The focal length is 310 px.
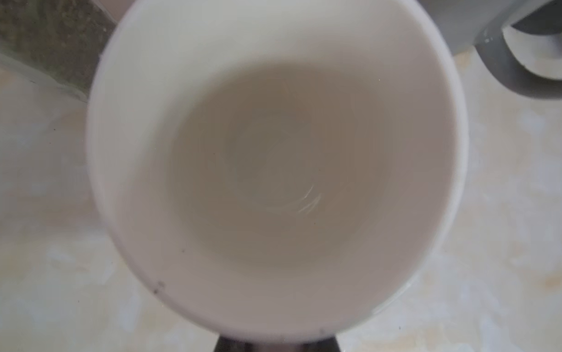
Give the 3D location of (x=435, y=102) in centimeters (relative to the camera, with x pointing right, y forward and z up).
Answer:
(3.5, 6.9, 1.6)

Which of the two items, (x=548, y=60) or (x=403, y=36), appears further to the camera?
(x=548, y=60)

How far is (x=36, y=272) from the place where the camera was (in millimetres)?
156

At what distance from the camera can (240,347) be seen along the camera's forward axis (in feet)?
0.231

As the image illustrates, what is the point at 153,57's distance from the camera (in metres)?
0.072

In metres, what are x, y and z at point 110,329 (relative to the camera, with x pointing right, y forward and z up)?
(-0.085, 0.160, -0.070)

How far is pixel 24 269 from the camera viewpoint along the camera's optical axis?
155 millimetres

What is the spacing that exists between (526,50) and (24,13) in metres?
0.257

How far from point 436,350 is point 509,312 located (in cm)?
4.6

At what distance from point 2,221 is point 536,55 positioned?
0.315 meters

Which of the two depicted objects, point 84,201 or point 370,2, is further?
point 84,201

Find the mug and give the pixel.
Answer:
[275,140]

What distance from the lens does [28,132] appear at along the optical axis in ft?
0.510

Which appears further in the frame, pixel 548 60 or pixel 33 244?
pixel 548 60

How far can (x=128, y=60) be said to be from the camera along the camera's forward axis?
0.218 feet

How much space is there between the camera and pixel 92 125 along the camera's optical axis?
0.063 m

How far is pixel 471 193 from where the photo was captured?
183 mm
